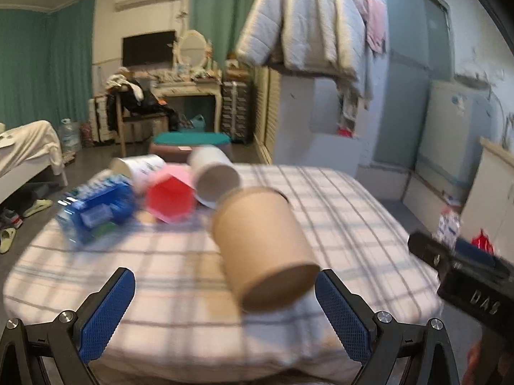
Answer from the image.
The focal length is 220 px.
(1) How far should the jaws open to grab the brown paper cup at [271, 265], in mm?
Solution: 69 millimetres.
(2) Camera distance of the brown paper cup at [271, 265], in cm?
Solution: 14.3 centimetres.
